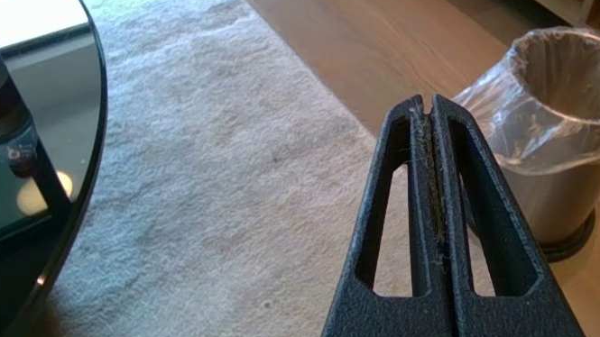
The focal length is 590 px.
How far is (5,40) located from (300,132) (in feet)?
1.915

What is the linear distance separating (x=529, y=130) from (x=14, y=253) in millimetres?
561

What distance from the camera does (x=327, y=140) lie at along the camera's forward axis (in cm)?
110.3

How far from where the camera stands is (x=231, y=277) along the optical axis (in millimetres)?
924

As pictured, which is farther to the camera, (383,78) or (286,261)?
(383,78)

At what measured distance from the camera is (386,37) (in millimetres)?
1323

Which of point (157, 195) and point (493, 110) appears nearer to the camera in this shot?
point (493, 110)

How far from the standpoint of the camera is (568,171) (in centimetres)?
76.6

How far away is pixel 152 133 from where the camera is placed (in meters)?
1.128

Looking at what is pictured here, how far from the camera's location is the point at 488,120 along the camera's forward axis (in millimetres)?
725

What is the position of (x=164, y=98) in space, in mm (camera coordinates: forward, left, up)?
(1191, 257, 136)

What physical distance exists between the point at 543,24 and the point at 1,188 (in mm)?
1253

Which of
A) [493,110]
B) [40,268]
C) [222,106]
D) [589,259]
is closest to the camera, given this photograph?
[40,268]

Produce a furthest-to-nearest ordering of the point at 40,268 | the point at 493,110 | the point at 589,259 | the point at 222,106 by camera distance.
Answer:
the point at 222,106 > the point at 589,259 > the point at 493,110 > the point at 40,268

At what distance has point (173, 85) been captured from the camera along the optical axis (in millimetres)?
1219

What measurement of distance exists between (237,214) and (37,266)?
586 millimetres

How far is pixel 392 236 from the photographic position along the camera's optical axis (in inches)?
36.98

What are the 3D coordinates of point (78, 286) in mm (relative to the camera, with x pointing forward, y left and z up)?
(929, 323, -174)

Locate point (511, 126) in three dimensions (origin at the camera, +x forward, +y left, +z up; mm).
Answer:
(713, -265, 51)

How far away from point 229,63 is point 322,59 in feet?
0.640

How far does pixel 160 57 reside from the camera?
4.192 feet

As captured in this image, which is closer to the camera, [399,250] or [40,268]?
[40,268]

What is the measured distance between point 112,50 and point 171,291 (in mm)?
605
